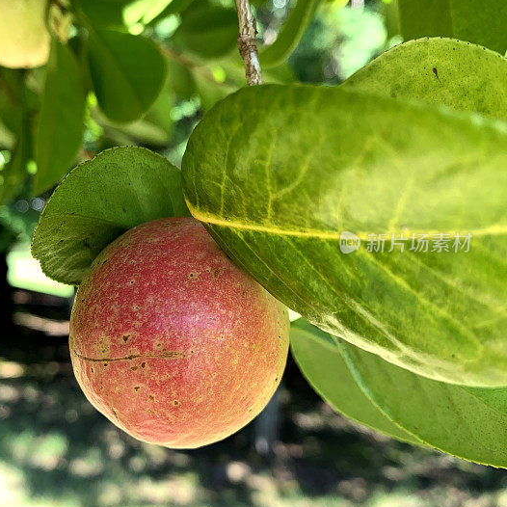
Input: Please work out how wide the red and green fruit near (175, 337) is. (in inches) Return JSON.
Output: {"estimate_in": 2.0}
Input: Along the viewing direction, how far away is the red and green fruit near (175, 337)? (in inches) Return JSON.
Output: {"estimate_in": 10.9}
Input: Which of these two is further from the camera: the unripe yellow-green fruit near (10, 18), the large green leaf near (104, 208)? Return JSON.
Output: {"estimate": "unripe yellow-green fruit"}
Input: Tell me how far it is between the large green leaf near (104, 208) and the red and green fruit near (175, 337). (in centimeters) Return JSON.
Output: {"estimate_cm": 4.1}
